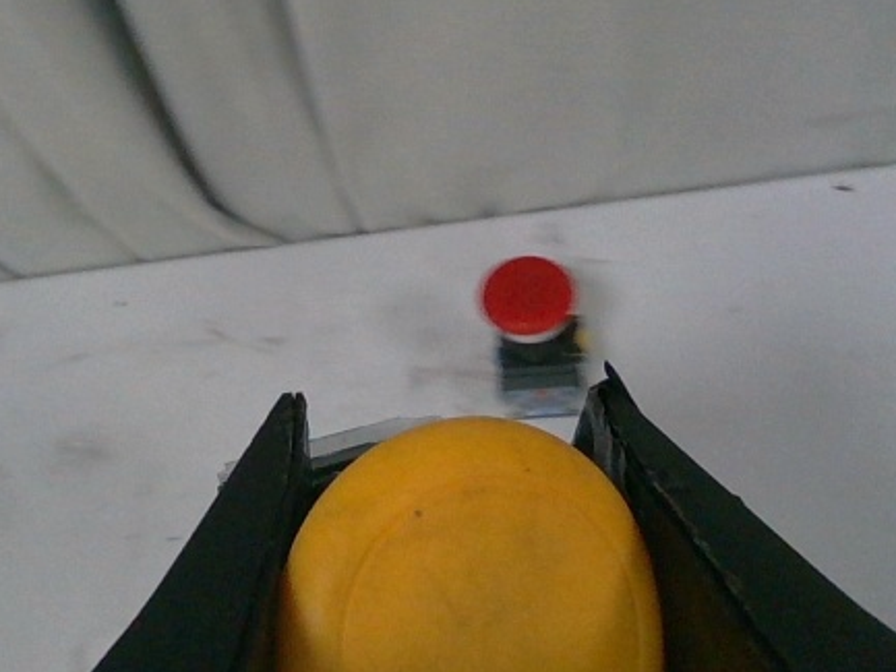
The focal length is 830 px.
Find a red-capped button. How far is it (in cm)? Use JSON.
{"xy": [528, 294], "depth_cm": 32.5}
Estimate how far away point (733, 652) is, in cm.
7.0
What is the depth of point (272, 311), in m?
0.451
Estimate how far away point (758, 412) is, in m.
0.344
